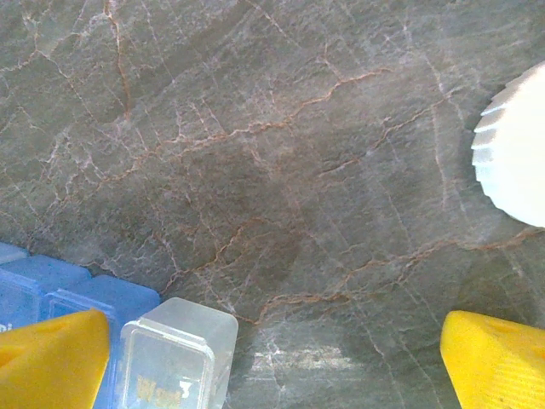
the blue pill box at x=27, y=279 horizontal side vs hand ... left
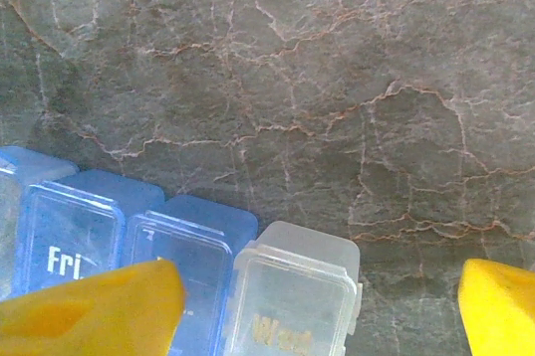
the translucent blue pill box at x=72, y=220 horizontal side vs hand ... left
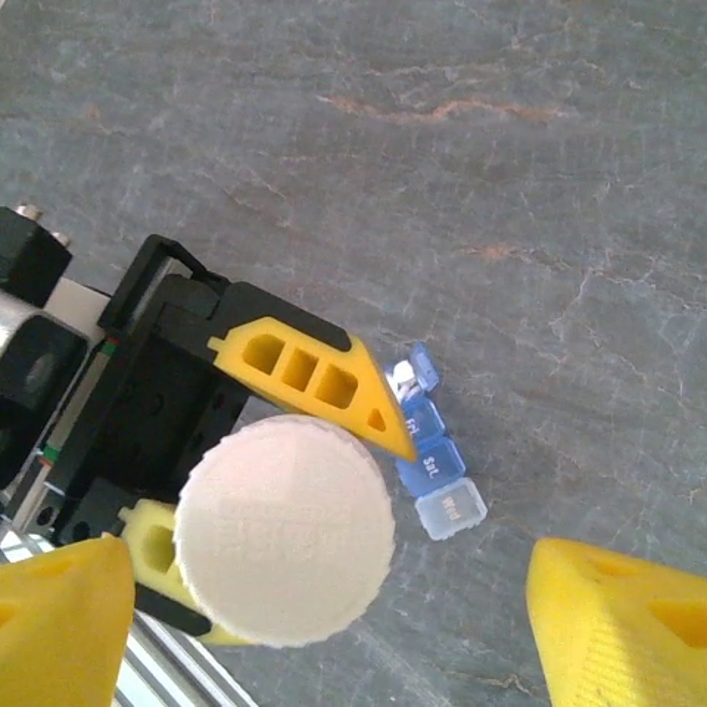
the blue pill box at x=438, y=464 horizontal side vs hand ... right
